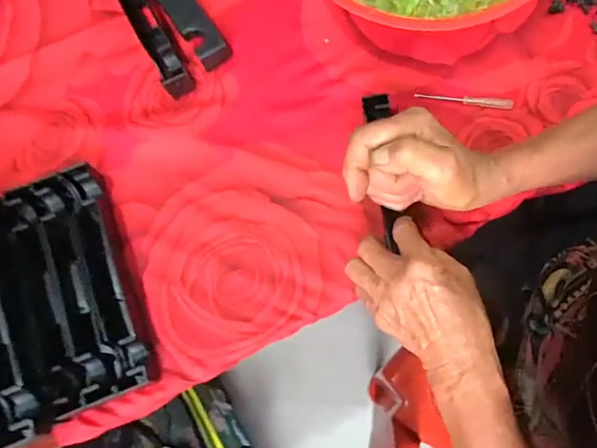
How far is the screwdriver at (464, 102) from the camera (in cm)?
45.0
